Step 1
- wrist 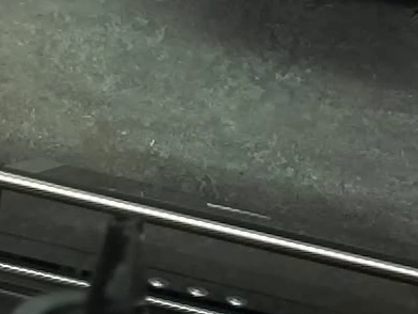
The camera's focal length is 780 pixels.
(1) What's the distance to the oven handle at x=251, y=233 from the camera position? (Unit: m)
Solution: 0.66 m
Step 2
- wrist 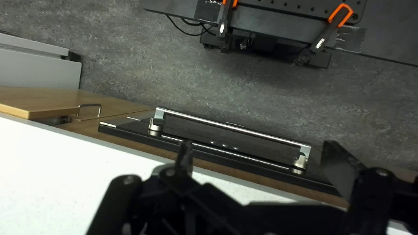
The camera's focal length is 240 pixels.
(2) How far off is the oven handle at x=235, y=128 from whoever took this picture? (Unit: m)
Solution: 0.68 m
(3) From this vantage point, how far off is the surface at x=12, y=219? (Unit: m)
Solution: 0.46 m
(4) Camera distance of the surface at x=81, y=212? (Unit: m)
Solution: 0.44 m
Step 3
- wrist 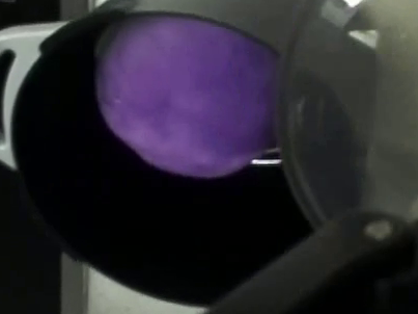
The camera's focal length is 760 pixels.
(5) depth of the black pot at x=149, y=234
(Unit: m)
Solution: 0.29 m
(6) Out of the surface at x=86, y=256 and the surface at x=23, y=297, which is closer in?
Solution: the surface at x=86, y=256
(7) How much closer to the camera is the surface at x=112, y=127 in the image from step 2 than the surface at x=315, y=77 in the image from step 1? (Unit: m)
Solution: 0.68 m
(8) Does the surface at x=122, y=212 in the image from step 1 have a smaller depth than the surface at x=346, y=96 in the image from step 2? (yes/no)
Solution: yes
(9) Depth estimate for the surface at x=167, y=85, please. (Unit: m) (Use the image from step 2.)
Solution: 1.36 m
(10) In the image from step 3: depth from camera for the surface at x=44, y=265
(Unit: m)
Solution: 0.41 m
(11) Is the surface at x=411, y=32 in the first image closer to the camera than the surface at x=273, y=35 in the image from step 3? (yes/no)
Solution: no
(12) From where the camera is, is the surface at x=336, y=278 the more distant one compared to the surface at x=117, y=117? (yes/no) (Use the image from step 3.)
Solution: no
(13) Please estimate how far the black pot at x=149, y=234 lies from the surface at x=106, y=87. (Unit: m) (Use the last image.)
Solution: 0.06 m
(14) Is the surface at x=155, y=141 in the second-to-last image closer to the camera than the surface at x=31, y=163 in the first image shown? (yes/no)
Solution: yes
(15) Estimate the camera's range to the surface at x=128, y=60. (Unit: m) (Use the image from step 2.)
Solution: 1.39 m
